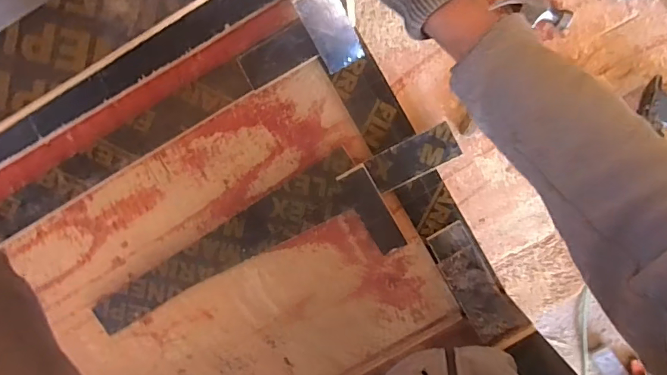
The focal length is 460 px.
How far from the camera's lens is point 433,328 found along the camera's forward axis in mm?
797

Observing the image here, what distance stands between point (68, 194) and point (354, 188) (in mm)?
474

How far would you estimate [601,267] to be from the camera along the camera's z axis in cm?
34.4

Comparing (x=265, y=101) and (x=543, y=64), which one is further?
(x=265, y=101)

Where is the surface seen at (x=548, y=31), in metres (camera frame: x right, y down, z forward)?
(0.348, -0.253, 0.733)

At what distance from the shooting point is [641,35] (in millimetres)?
726

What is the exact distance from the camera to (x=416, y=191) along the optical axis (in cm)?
76.8

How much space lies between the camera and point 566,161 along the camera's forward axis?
320 millimetres

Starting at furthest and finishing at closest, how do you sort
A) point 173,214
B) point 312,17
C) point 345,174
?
1. point 173,214
2. point 345,174
3. point 312,17

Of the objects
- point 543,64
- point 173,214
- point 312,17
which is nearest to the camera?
point 543,64

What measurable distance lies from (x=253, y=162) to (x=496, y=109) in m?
0.518

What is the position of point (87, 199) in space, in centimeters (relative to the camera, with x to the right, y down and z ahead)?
(-41.2, 2.0, 79.7)

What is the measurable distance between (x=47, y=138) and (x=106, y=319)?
1.050 feet

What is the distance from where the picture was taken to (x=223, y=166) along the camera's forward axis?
79.3 centimetres

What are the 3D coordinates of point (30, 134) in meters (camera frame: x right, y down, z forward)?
(-0.516, -0.091, 0.815)

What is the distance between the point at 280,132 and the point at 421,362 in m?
0.424

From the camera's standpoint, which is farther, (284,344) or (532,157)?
(284,344)

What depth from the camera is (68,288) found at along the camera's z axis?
81.6 cm

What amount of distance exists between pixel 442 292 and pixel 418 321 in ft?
0.223

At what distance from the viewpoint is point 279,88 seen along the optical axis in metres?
0.777

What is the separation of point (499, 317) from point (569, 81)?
17.22 inches

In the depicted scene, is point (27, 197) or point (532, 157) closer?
point (532, 157)

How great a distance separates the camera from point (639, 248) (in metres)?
0.311
